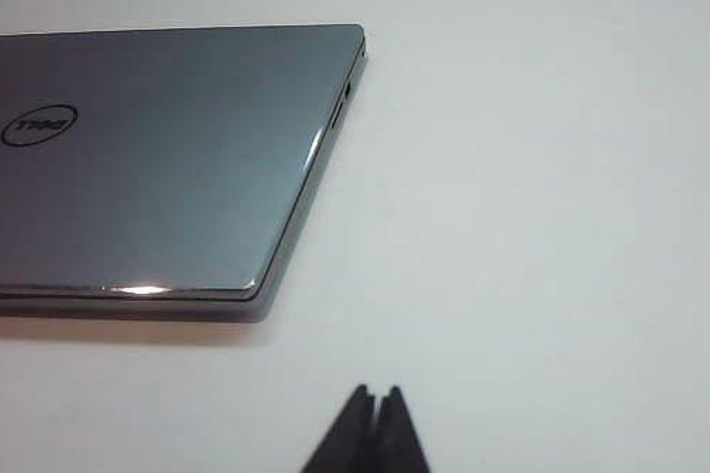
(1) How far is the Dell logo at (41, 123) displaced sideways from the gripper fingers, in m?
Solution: 0.218 left
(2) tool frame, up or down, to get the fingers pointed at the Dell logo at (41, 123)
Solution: down
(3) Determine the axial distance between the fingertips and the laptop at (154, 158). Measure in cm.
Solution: 21.1
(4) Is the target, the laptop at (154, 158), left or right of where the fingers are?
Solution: left
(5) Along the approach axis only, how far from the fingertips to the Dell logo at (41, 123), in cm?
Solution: 25.1
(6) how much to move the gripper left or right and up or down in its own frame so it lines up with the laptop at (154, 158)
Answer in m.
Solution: 0.138 left and 0.085 down
